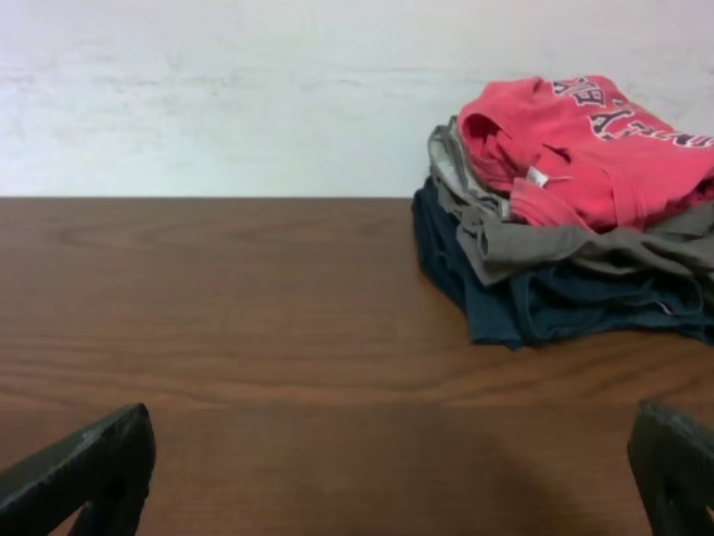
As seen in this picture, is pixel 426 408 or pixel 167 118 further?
pixel 167 118

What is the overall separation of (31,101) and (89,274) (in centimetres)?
25.3

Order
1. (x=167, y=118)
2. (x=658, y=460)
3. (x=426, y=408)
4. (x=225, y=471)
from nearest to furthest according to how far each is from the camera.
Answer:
(x=658, y=460)
(x=225, y=471)
(x=426, y=408)
(x=167, y=118)

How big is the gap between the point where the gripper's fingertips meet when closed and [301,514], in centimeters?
19.4

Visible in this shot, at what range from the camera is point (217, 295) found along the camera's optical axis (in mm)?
437

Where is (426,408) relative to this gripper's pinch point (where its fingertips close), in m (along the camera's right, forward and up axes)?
(0.040, 0.224, -0.059)

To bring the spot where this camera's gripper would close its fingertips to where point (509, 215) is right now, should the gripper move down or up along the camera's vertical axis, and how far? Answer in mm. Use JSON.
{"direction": "up", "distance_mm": 74}

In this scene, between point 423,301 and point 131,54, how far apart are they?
1.383ft

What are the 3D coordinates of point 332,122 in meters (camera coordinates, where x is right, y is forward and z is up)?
(-0.028, 0.573, 0.172)

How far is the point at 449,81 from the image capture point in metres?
0.543

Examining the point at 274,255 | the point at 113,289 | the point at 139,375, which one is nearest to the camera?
the point at 139,375

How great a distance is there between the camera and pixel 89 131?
1.932ft

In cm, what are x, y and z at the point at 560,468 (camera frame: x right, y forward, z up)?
(12.0, 27.6, -11.8)

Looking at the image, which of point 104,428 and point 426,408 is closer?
point 104,428

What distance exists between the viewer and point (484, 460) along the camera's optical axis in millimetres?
282

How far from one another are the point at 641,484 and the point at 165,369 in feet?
1.089

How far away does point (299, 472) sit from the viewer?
28.0cm

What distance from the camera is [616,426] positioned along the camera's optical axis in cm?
30.0

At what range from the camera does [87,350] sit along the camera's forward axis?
1.239 feet

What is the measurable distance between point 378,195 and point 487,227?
11.79 inches

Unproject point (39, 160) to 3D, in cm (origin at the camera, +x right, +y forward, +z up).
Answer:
(-38.7, 61.0, 13.2)

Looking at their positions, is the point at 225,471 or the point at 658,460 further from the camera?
the point at 225,471

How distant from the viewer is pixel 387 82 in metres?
0.547

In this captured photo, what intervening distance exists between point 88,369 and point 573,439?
0.337 meters

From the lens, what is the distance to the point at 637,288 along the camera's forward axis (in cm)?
34.0

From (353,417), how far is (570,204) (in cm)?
20.7

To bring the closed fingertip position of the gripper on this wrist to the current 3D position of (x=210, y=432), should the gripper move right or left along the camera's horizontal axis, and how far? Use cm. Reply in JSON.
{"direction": "left", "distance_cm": 9.7}
